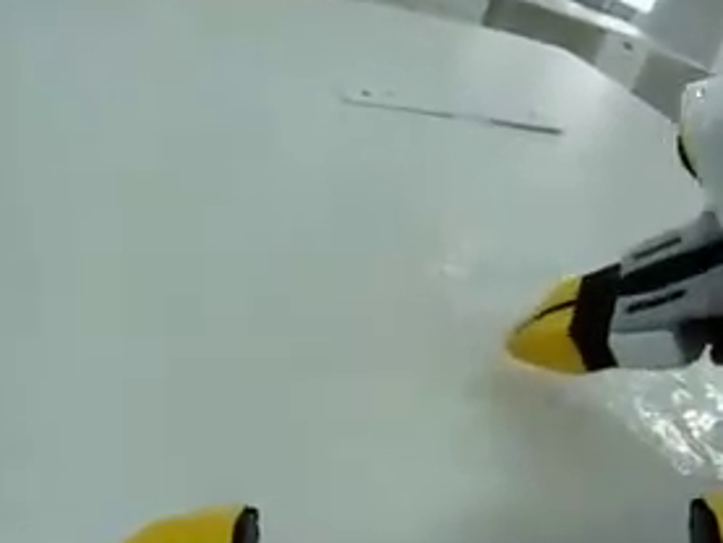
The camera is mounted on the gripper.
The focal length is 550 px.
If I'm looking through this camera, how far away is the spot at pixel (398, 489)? approx. 0.220 m
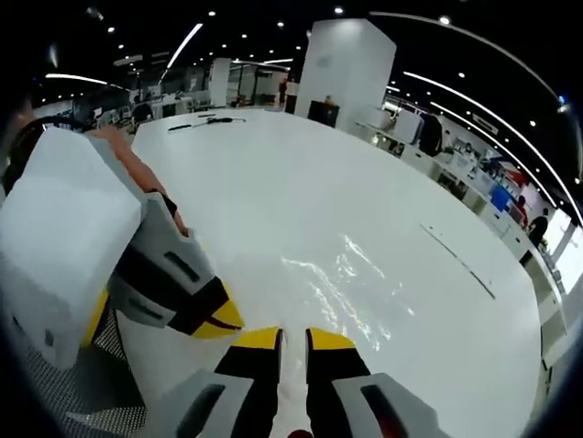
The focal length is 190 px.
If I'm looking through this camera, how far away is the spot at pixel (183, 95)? approx. 3.753 m
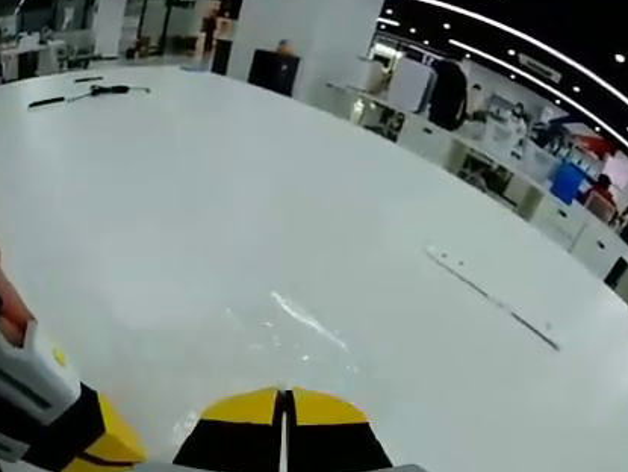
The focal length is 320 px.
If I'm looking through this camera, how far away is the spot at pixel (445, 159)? approx. 2.145 m
